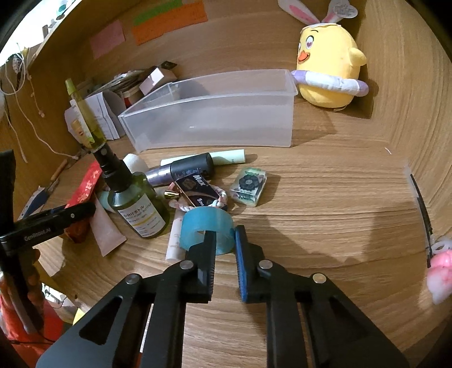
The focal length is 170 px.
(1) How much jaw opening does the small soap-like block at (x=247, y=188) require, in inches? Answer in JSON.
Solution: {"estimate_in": 1.1}
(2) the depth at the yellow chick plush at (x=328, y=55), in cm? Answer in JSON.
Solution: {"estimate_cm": 17.7}
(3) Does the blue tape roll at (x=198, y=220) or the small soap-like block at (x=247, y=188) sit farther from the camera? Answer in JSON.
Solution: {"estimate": "small soap-like block"}
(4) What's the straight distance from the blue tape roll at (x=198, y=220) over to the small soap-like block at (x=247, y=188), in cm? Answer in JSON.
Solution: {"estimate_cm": 6.2}
